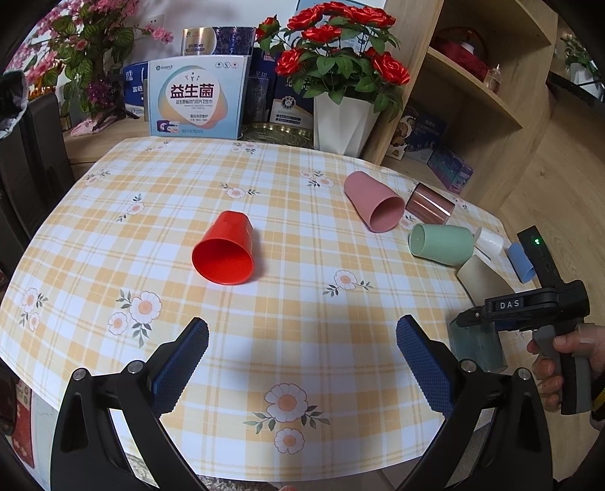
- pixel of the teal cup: (477, 346)
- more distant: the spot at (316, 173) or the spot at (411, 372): spot at (316, 173)
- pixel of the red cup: (224, 249)
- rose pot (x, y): (344, 125)
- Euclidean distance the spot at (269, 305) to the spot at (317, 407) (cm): 12
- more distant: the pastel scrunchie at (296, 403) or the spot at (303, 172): no pastel scrunchie in this image
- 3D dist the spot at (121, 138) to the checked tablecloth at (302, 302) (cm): 74
